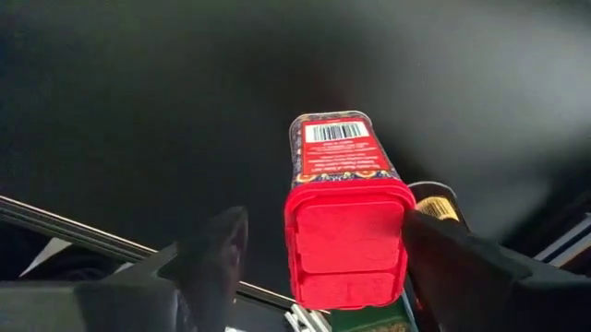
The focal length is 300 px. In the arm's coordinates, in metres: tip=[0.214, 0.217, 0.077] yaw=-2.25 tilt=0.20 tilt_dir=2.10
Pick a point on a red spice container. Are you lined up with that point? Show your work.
Red spice container: at (348, 219)
Going straight down, the gripper lands at: (329, 219)
Offset right in the image ~ 0.005 m
Offset up in the image ~ 0.004 m
Image right, in the arm's axes = (cos(yaw), sin(yaw)) = (cos(-2.25), sin(-2.25)) = (-0.628, -0.778)
Image up, in the arm's axes = (-sin(yaw), cos(yaw)) = (0.778, -0.628)
Move = offset right * image right + offset up * image up = 0.005 * (-0.628, -0.778) + 0.004 * (0.778, -0.628) = (0.000, -0.006) m
Target = tip + move = (0.214, 0.217) + (0.000, -0.006) = (0.214, 0.211) m
Length of the move = sqrt(0.000**2 + (-0.006)**2) = 0.006 m
Lined up (within 0.02 m)? 0.006 < 0.02, so yes
